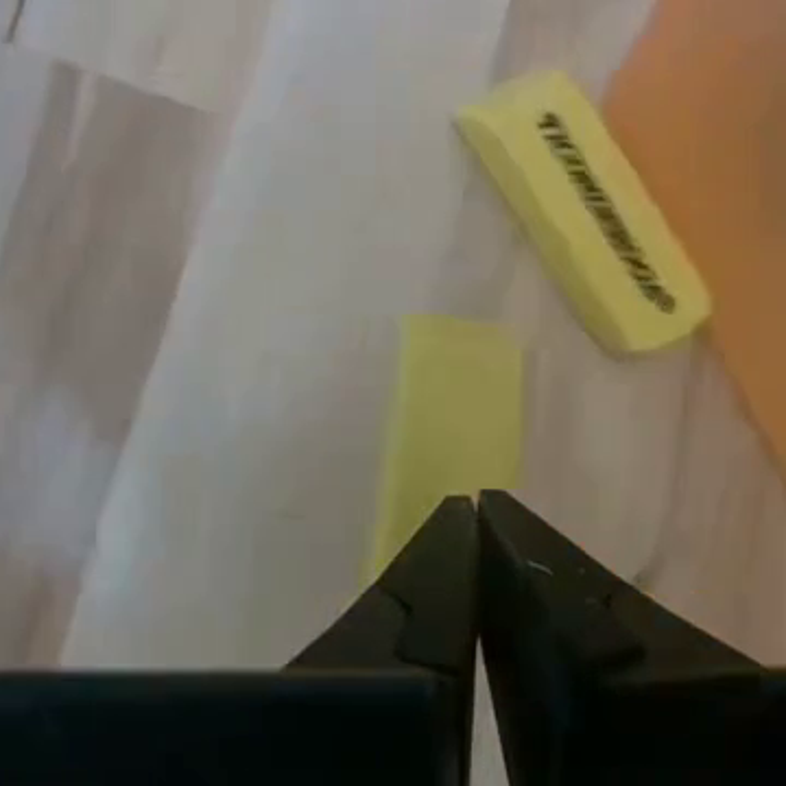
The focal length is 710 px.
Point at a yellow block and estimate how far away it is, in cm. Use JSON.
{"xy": [533, 132], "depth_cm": 12.9}
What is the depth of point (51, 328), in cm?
11.4
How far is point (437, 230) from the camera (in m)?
0.132
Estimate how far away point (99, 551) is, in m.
0.111
